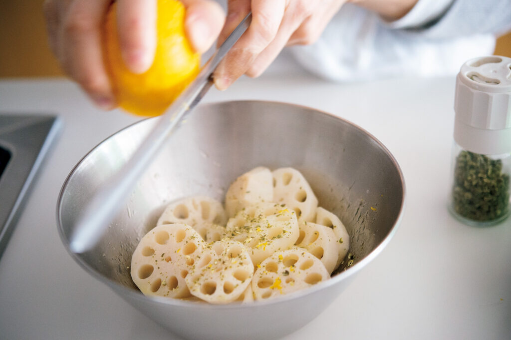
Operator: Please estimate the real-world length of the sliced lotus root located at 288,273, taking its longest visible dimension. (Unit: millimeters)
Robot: 53 mm
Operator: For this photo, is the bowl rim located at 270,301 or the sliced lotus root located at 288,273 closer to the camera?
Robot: the bowl rim
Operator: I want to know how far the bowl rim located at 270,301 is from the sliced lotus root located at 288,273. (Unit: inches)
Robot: 3.0 in
